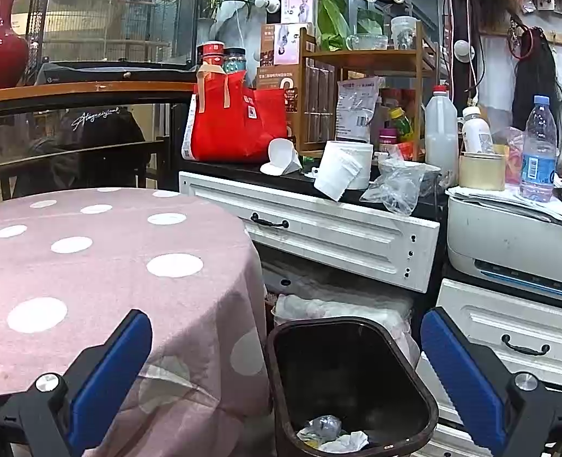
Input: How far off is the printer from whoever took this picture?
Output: 0.43 m from the camera.
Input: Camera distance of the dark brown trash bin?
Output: It's 0.62 m away.
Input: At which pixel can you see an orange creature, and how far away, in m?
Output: I can't tell, because I don't see any orange creature.
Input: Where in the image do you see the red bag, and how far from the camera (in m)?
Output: x=233, y=122, 0.89 m
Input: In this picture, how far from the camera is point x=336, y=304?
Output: Estimated at 0.77 m.
